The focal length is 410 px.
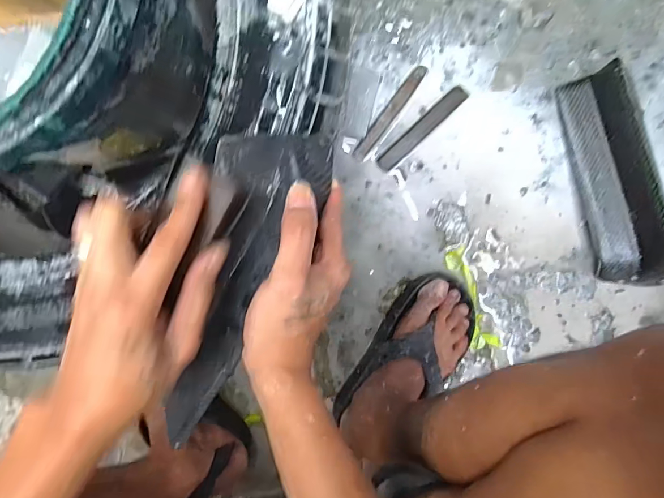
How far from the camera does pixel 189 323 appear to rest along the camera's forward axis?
10.43 inches

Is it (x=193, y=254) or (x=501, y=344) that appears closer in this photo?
(x=193, y=254)

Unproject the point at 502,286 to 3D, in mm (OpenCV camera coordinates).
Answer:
(234, 51, 567)

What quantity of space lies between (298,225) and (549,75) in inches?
18.21

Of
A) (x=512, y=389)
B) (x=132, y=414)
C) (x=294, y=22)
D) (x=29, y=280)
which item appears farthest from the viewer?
(x=29, y=280)

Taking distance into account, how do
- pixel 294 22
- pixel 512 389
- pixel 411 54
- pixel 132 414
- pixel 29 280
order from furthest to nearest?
pixel 411 54 > pixel 29 280 > pixel 294 22 > pixel 132 414 > pixel 512 389

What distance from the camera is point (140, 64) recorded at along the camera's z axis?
12.78 inches

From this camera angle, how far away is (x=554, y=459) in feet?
0.603

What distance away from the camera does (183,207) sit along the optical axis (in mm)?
254

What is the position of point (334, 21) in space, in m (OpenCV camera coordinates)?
(0.002, -0.175, 0.319)

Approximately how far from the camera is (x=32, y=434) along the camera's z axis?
0.238 metres

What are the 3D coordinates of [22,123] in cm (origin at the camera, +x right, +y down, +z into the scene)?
(-18.5, -7.5, 24.8)

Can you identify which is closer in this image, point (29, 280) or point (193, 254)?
point (193, 254)

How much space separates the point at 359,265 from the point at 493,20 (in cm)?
35.8

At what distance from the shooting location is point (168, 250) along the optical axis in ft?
0.798

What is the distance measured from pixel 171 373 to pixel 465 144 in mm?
455

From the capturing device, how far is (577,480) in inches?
6.80

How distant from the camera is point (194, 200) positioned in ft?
0.841

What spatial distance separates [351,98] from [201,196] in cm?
33.6

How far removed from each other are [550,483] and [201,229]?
234mm

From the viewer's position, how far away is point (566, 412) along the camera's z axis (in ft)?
0.637

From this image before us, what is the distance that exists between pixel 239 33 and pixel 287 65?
0.154 ft

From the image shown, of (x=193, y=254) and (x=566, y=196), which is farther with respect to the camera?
(x=566, y=196)
